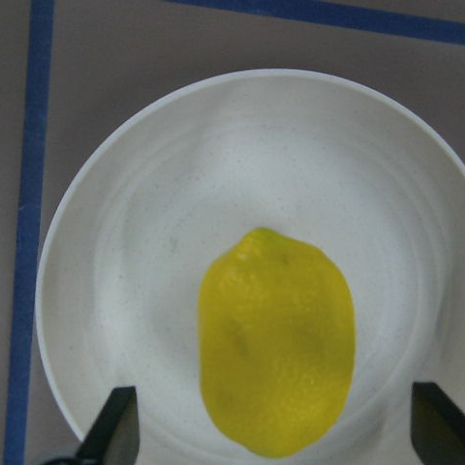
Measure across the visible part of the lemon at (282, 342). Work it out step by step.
True size ≈ 5.5 cm
Endpoints: (200, 342), (355, 342)
Size in the image = 355 - 200 = 155 px
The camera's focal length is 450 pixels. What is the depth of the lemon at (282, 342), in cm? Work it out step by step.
Distance from the camera = focal length · true size / size in the image = 450 · 5.5 / 155 = 16.0 cm
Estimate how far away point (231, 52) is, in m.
0.20
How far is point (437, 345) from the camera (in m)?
0.21
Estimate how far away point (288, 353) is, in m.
0.15
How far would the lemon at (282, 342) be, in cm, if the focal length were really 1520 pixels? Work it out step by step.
Distance from the camera = focal length · true size / size in the image = 1520 · 5.5 / 155 = 53.9 cm
